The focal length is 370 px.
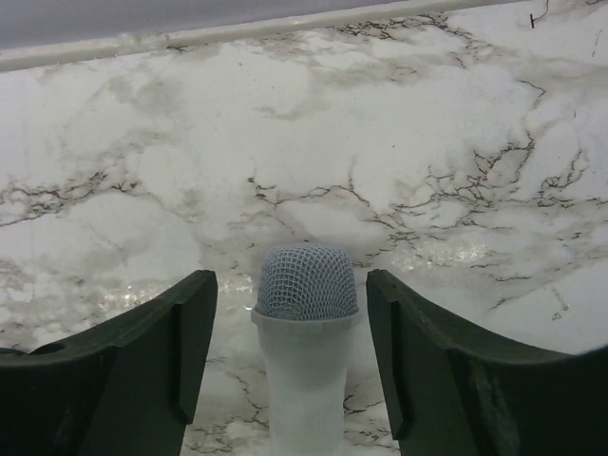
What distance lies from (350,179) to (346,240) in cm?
3.2

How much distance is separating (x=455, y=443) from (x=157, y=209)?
0.181 metres

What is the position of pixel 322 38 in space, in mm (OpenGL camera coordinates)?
(9, 104, -201)

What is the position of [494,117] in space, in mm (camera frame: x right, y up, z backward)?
(98, 59, -192)

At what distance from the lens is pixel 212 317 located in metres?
0.143

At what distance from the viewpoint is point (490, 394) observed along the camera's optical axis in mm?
51

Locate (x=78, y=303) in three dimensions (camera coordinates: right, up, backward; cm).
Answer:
(-12.6, -4.1, -20.5)

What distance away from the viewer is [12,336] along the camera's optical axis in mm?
207

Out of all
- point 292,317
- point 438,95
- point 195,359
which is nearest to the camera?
point 195,359

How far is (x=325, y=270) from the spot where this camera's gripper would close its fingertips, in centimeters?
1.5

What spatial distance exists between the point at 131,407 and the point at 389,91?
0.596ft

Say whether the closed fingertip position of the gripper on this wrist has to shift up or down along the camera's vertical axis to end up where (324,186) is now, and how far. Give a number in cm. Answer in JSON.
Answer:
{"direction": "up", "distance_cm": 4.3}

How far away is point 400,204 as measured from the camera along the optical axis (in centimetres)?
19.4

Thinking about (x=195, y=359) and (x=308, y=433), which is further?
(x=308, y=433)

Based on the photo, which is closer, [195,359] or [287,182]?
[195,359]

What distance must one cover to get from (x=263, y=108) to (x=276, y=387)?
0.459 ft

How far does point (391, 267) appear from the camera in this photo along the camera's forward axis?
193mm

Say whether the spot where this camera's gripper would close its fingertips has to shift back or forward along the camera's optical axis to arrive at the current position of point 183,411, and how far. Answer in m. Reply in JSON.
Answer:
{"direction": "back", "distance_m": 0.040}

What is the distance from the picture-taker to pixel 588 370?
3.8 cm

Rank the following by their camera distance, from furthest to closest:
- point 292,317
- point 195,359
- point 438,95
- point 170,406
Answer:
point 438,95 → point 292,317 → point 195,359 → point 170,406

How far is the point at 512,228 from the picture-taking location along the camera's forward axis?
0.189 m

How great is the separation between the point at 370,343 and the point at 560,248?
0.107m

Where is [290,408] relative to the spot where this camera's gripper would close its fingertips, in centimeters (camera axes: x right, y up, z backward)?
(-0.1, -5.6, -0.8)

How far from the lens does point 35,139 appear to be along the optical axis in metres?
0.211

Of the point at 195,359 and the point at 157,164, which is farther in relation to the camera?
the point at 157,164

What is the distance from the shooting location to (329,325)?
149 millimetres

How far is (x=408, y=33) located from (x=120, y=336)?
19.8 cm
